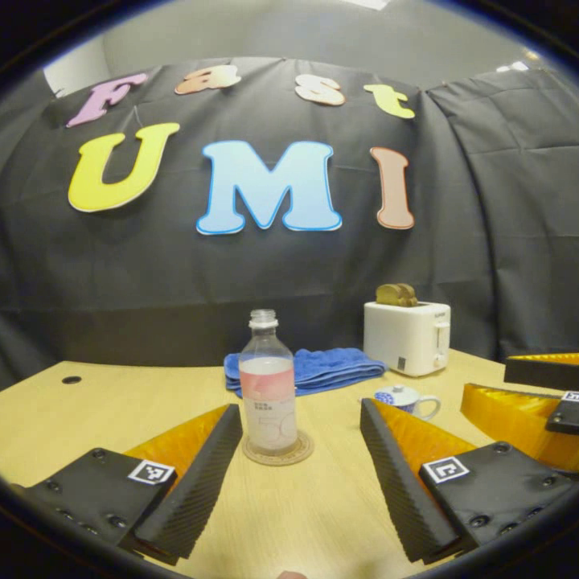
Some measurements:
If the camera were focused on the white toaster, would switching to the bottle @ (264, 360) mean focusing farther away?
[A] no
[B] yes
[A]
Suppose I mirror this picture across its horizontal axis. Would the white toaster then appear on the right or left?
[A] left
[B] right
[B]
For someone looking through this camera's viewfinder, is the white toaster on their left or right?
[A] left
[B] right
[B]
Which fits the blank to make this false, farther from or closer to: 'the white toaster is ___ the camera than the bottle @ (264, 360)'?
[A] farther from
[B] closer to
[B]
